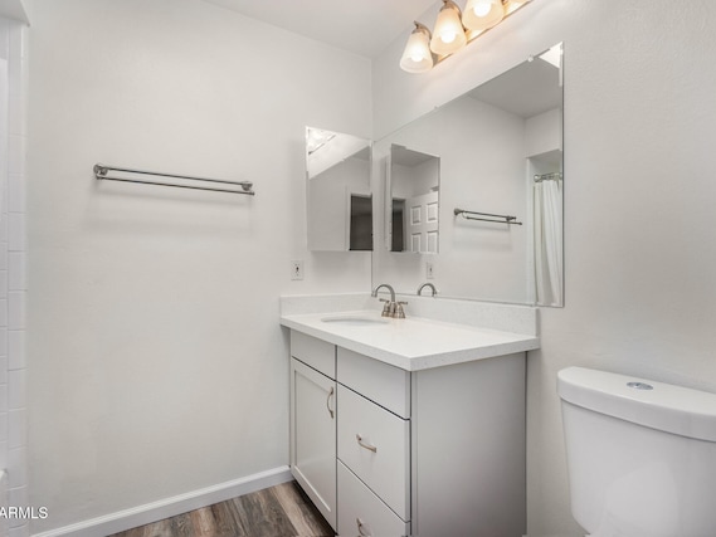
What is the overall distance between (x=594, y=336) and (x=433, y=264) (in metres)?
0.78

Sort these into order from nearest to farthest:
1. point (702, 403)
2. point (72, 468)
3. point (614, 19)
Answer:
point (702, 403) < point (614, 19) < point (72, 468)

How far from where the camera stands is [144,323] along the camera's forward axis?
154cm

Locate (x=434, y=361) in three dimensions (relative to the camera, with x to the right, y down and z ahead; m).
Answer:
(0.22, 0.26, 1.00)

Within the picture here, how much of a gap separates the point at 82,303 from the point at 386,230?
1438mm

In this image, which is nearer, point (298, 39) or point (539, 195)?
point (539, 195)

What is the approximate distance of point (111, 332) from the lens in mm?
1479

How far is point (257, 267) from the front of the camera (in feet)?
5.86

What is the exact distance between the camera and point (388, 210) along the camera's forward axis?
6.59ft

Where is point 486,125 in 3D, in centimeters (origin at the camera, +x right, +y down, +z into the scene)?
(52, -58, 144)

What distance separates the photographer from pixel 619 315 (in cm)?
103

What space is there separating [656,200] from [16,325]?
208 cm

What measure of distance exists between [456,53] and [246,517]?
2.23 m

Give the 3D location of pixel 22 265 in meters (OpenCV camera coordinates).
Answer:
(-1.22, -0.01, 1.30)

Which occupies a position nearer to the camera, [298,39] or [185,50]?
[185,50]

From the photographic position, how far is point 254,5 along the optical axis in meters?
1.71

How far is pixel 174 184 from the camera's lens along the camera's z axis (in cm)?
159

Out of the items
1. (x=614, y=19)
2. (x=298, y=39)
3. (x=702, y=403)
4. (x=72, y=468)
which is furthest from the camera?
(x=298, y=39)

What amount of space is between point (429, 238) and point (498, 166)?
48cm

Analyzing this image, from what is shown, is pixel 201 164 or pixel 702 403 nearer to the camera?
pixel 702 403

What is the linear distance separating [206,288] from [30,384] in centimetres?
70

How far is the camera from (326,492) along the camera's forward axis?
1.44m

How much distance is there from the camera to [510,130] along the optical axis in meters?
1.34
